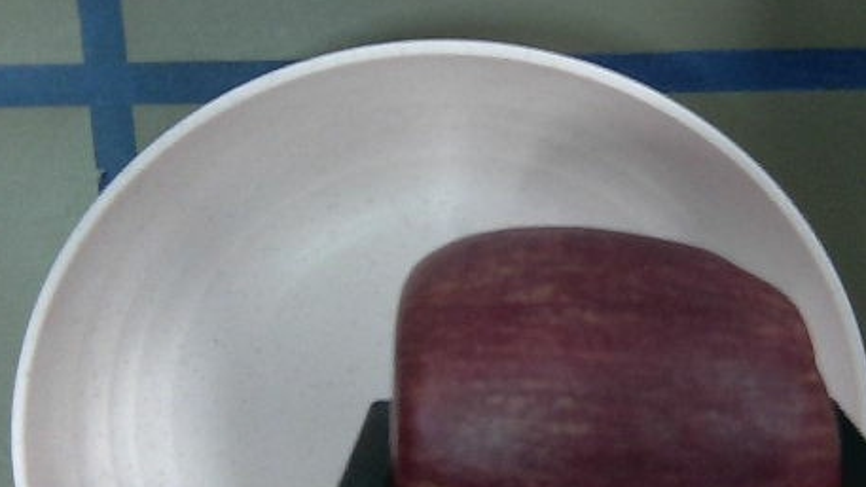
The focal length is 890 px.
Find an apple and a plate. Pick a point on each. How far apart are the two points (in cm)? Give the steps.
Apple: at (618, 440), depth ~ 11.9 cm
Plate: at (205, 364), depth ~ 21.6 cm
Offset in the image plane ~ 9.2 cm
Depth offset = 21.6 - 11.9 = 9.7 cm
Distance = sqrt(offset in the image plane**2 + depth offset**2) = sqrt(9.2**2 + 9.7**2) = 13.4 cm
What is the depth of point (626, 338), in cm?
12.5
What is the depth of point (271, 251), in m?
0.21
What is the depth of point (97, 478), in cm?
21.3
